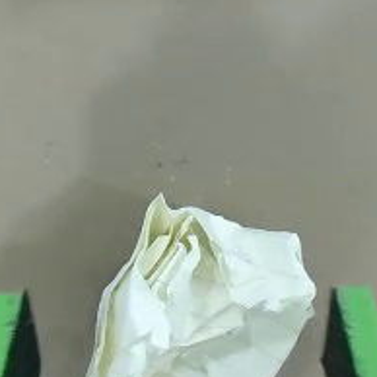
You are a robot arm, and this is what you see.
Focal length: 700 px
The depth at the point at <183, 150> is 0.155m.
Between the point at <137, 348> and the point at <296, 132>, the lens is nearest to the point at <137, 348>.
Judging by eye, the point at <317, 263> is 0.162m from the camera.
The point at <172, 47> is at a depth of 0.148m.
